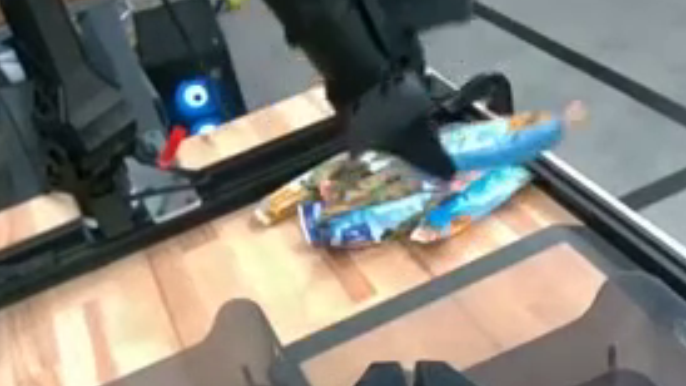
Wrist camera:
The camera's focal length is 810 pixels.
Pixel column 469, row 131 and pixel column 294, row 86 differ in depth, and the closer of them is pixel column 469, row 131.
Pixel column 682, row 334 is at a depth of 19.6 inches.
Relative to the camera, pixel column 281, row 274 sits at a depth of 28.5 inches.
